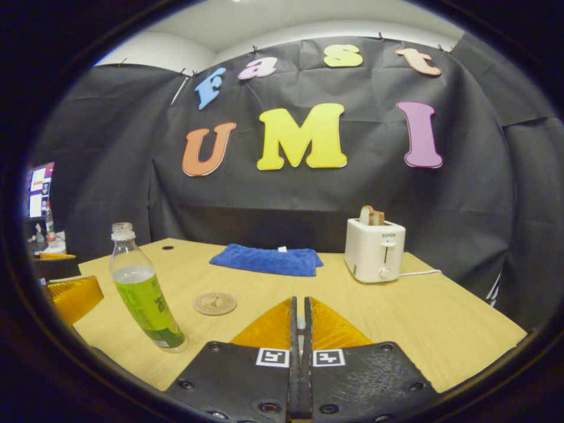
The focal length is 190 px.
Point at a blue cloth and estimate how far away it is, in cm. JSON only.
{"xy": [295, 263], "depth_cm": 58.9}
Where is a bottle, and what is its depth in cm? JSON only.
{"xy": [149, 309], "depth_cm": 15.0}
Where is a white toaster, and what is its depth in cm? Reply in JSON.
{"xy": [373, 250], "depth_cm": 45.4}
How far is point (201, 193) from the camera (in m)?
0.889
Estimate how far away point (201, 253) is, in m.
0.678
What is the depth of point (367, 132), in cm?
62.6
